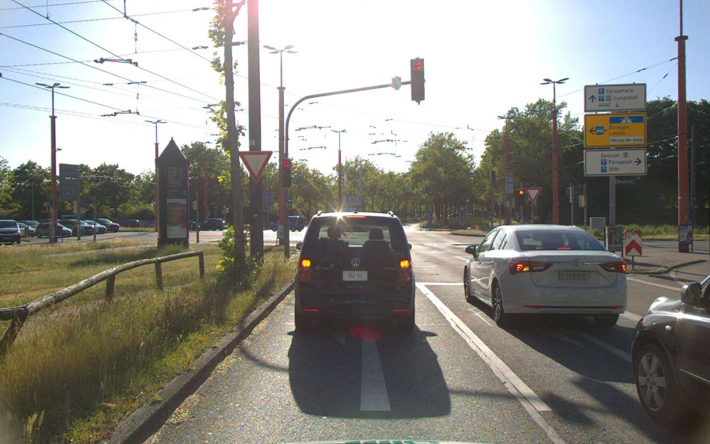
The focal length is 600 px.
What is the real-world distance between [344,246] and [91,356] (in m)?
5.00

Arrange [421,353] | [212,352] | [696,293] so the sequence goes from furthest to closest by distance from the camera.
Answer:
[421,353]
[212,352]
[696,293]

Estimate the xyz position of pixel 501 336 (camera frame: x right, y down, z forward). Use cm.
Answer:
(189, 152, 803)

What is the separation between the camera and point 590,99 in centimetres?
2243

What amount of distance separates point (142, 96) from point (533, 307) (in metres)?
20.4

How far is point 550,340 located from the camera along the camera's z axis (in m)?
7.76

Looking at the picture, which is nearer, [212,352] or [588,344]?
[212,352]

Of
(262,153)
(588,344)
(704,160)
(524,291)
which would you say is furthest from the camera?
(704,160)

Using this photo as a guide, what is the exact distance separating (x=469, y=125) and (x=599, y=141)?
12643 mm

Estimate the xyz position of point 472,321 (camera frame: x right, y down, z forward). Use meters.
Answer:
(1.72, 1.51, 9.21)

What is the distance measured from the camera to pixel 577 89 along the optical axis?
2272 centimetres

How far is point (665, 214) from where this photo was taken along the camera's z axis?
221ft

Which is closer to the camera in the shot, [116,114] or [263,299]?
[263,299]

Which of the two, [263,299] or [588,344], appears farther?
[263,299]

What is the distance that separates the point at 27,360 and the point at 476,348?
15.4 ft

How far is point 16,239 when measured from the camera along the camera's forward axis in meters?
47.6

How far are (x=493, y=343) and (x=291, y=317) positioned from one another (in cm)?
331

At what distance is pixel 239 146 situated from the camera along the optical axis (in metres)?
12.5

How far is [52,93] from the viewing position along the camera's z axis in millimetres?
50144

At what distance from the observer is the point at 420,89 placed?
1689 cm

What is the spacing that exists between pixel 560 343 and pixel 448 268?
38.3 ft

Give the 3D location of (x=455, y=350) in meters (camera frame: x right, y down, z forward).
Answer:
(1.13, 1.51, 7.16)

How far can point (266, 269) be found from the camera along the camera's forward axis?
45.1 ft
